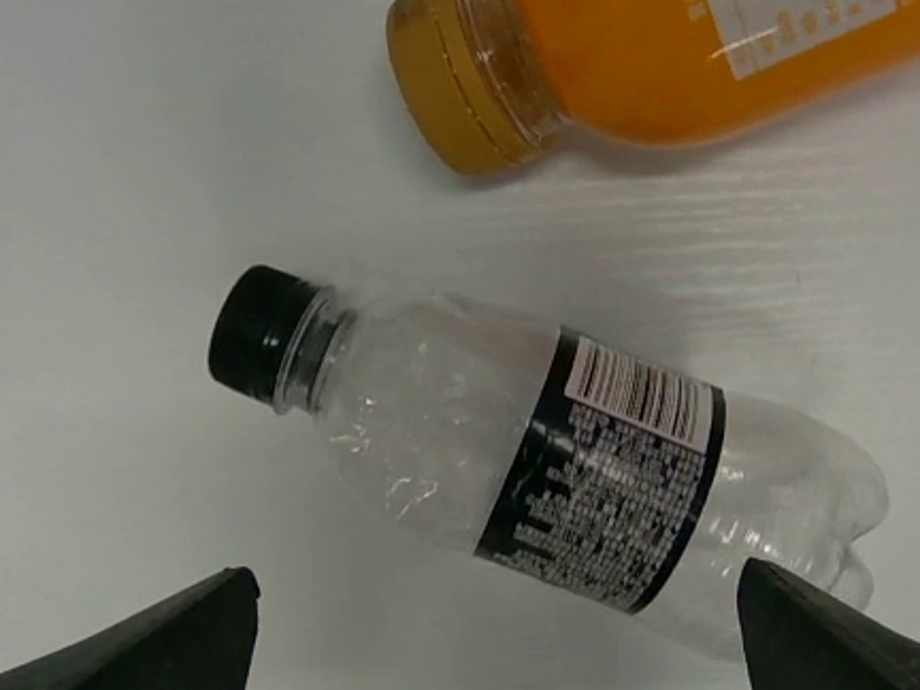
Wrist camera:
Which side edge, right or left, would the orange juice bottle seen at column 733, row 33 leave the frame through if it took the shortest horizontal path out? Right.
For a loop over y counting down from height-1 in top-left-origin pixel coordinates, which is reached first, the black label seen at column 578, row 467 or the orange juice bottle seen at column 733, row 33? The black label.
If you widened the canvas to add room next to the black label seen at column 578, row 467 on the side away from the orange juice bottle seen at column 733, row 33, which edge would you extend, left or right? Left.
